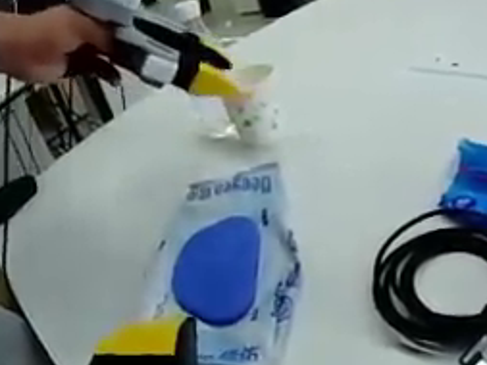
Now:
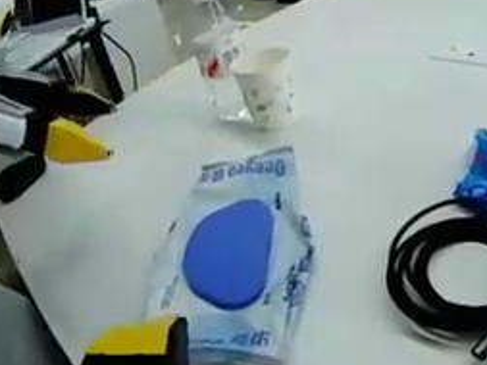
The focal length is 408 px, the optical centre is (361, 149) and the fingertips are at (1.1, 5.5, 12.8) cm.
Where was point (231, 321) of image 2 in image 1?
[221, 337]
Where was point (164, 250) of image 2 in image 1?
[154, 268]
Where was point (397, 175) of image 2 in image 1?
[383, 188]
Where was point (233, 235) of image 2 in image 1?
[221, 252]
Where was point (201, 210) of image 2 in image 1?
[189, 228]
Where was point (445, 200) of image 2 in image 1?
[430, 212]
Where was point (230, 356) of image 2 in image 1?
out of view
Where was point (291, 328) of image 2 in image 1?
[280, 342]
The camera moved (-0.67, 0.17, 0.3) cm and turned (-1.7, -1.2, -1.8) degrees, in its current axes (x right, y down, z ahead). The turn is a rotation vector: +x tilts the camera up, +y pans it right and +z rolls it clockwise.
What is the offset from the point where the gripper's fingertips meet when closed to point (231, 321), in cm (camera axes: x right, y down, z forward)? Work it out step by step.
Match in image 1: (221, 337)
Lens distortion: too large to triangulate
Depth by eye ~ 24.7 cm
Right of the camera ~ -8.7 cm
Down from the camera ~ 11.6 cm
From the fingertips = (right, down, depth) - fingertips = (-8.7, 11.6, 24.7) - (1.1, 5.5, 12.8) = (-9.8, 6.1, 11.9) cm
Between the fingers? no
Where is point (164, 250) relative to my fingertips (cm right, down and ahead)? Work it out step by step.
Match in image 1: (154, 268)
Lens distortion: too large to triangulate
Depth by eye ~ 30.5 cm
Right of the camera ~ -16.5 cm
Down from the camera ~ 8.5 cm
From the fingertips = (right, down, depth) - fingertips = (-16.5, 8.5, 30.5) - (1.1, 5.5, 12.8) = (-17.6, 3.0, 17.7) cm
Between the fingers? no
